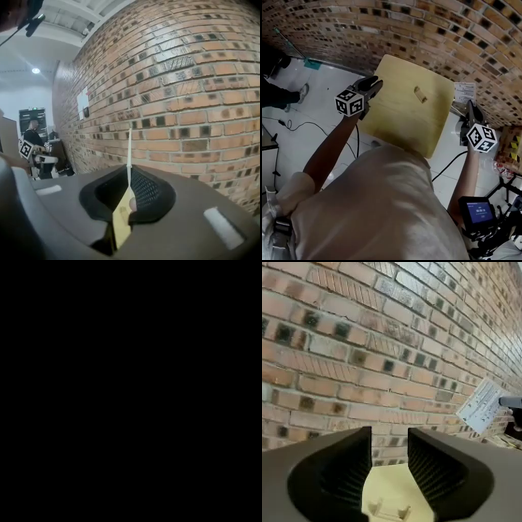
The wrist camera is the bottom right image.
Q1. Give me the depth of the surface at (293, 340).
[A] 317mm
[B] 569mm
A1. A

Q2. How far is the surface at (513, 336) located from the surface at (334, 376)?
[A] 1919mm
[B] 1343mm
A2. B

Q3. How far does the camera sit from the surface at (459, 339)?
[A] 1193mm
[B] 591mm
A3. B

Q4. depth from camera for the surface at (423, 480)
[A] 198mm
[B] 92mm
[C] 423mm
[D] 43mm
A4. B

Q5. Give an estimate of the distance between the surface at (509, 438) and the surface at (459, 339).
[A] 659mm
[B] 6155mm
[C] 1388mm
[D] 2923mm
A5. C

